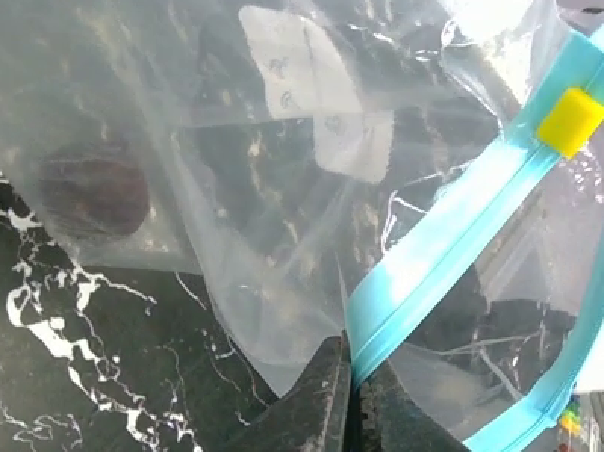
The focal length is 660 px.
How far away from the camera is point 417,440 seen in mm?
84

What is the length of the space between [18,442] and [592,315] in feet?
0.996

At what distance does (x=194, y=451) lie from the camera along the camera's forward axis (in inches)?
17.23

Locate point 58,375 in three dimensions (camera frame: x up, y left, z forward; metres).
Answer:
(-0.085, 0.136, 0.377)

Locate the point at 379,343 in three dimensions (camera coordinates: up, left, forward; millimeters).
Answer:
(-22, -15, 122)

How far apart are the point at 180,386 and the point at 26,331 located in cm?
10.9

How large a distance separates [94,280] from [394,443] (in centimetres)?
34.0

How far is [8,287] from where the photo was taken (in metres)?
0.360

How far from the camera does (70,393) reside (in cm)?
38.1

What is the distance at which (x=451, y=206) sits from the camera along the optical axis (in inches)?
5.28

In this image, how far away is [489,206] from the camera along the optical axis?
0.442ft

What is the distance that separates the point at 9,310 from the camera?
0.360m

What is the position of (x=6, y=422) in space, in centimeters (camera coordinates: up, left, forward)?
(-10.5, 15.6, 35.6)

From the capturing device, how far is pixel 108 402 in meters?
0.396

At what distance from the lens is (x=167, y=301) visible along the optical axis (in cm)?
42.9
